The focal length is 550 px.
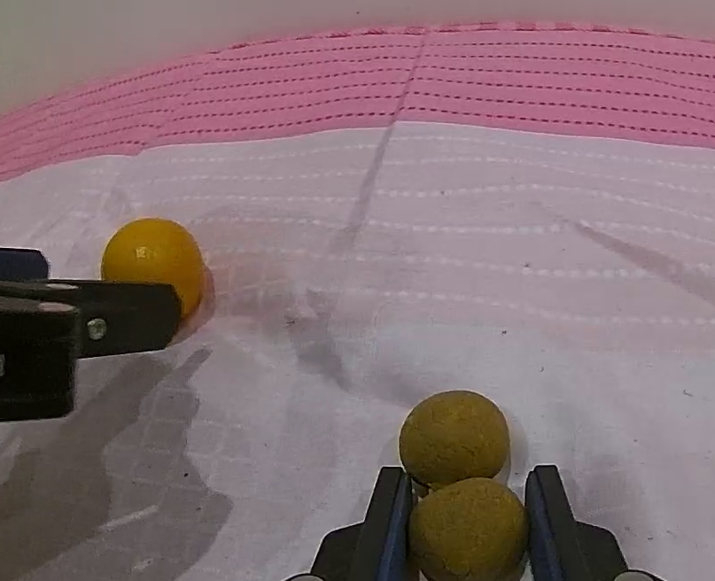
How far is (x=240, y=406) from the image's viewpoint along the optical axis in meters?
0.152

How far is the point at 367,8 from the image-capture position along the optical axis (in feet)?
1.157

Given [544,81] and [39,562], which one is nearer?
[39,562]

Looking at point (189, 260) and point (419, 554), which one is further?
point (189, 260)

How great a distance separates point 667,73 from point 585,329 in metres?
0.215

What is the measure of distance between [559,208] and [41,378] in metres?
0.174

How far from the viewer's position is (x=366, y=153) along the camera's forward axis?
238 millimetres

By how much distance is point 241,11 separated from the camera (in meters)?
0.366

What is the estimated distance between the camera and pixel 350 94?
0.951 ft

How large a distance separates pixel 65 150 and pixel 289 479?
0.305 metres

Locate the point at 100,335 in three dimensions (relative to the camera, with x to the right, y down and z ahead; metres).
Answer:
(-0.065, 0.009, 0.126)

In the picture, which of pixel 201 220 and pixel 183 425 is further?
pixel 201 220

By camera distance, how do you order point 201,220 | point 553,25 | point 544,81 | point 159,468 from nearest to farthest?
1. point 159,468
2. point 201,220
3. point 544,81
4. point 553,25

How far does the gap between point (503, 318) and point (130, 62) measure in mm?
400

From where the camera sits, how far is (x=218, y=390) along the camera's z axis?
15.8 cm

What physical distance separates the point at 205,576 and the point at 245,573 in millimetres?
11

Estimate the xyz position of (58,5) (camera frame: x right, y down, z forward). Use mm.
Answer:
(-268, -245, 372)

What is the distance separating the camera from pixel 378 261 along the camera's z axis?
0.184m

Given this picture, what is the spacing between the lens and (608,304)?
0.155 m

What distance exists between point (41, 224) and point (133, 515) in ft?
0.635

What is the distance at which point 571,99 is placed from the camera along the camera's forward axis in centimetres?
25.5

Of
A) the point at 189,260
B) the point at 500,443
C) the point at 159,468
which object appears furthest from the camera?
the point at 189,260

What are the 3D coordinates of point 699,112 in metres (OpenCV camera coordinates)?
(0.174, -0.101, 0.237)
